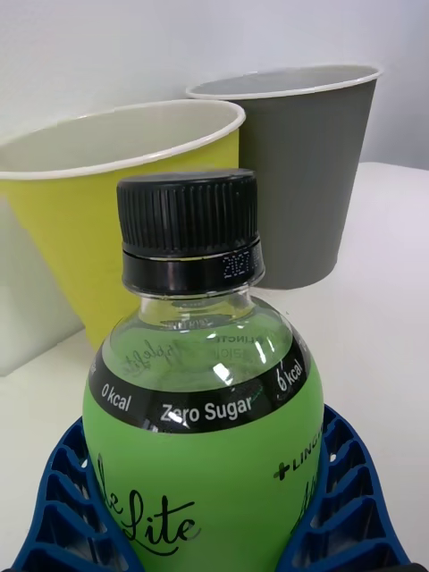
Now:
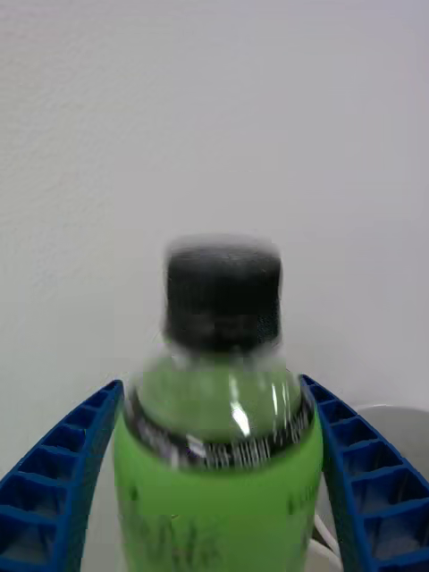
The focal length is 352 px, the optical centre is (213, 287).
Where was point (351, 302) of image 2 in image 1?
out of view
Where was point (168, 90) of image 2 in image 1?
out of view
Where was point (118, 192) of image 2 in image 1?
out of view
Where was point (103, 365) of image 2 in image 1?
out of view
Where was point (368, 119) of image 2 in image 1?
out of view
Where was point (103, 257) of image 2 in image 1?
out of view
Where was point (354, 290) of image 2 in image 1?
out of view
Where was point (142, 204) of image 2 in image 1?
out of view
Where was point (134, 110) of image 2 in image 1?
out of view
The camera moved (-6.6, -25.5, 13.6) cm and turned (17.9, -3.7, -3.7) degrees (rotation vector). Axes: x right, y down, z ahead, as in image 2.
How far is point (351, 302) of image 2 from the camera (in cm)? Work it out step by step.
Match in image 1: out of view, so can't triangulate
Depth ≈ 34.5 cm
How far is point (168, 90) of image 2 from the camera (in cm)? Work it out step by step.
Match in image 1: out of view, so can't triangulate
Depth ≈ 20.9 cm
